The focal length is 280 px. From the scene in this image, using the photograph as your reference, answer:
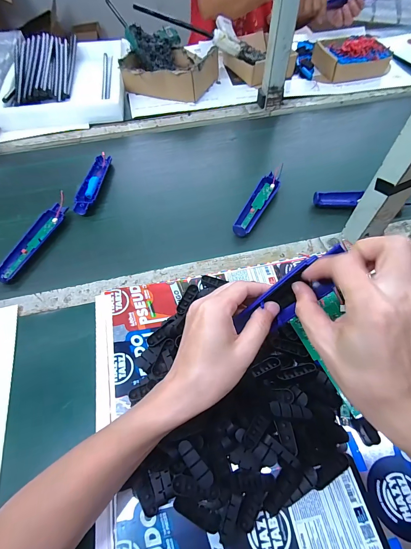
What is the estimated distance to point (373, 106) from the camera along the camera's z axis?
2.433 feet

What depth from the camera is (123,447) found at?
0.757 feet

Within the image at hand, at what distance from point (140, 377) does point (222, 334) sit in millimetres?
174

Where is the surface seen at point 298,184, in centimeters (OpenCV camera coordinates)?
(20.0, -19.2, 61.3)

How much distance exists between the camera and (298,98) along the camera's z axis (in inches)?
29.73

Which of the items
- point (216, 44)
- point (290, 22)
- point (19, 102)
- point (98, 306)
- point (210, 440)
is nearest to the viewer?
point (210, 440)

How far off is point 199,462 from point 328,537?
14.5 cm

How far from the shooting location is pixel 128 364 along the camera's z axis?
0.377 metres

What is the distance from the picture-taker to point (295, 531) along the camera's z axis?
27.9 cm

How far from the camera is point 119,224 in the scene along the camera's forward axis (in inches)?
22.07

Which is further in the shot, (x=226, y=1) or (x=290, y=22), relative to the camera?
(x=226, y=1)

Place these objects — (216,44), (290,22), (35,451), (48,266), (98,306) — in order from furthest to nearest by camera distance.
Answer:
(216,44), (290,22), (48,266), (98,306), (35,451)

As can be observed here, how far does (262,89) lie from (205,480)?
0.805 meters

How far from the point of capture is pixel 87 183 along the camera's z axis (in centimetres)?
57.3

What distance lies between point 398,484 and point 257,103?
2.614 feet

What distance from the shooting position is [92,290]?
17.74 inches

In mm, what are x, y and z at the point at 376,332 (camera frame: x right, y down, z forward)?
(116, 40, 193)

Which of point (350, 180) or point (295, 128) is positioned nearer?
point (350, 180)

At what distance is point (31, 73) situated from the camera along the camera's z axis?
71.9cm

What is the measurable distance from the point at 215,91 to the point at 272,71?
0.590ft

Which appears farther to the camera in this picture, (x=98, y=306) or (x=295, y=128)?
(x=295, y=128)

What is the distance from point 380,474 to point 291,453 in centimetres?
10.4

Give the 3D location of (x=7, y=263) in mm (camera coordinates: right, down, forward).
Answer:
(-331, -18, 477)
